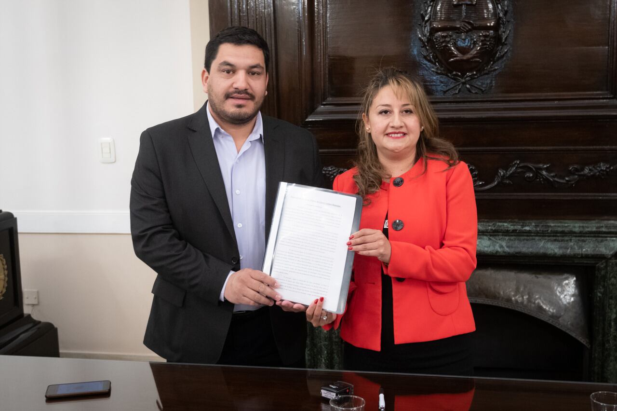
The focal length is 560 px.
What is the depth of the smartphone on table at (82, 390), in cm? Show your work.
Opposite edges: (45, 392), (111, 387)
Actual size ≈ 15.1 cm
Size in the image = √((111 - 45)² + (392 - 387)²) = 66 px
Distance = focal length · actual size / size in the image = 560 · 15.1 / 66 = 128.1 cm
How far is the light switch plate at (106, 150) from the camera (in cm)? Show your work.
Opposite edges: (107, 137), (108, 163)
Actual size ≈ 13.7 cm
Size in the image = √((108 - 107)² + (163 - 137)²) = 26 px
Distance = focal length · actual size / size in the image = 560 · 13.7 / 26 = 295.1 cm
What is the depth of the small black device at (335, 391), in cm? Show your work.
Opposite edges: (320, 393), (353, 385)
Actual size ≈ 7.3 cm
Size in the image = √((353 - 320)² + (393 - 385)²) = 34 px
Distance = focal length · actual size / size in the image = 560 · 7.3 / 34 = 120.2 cm
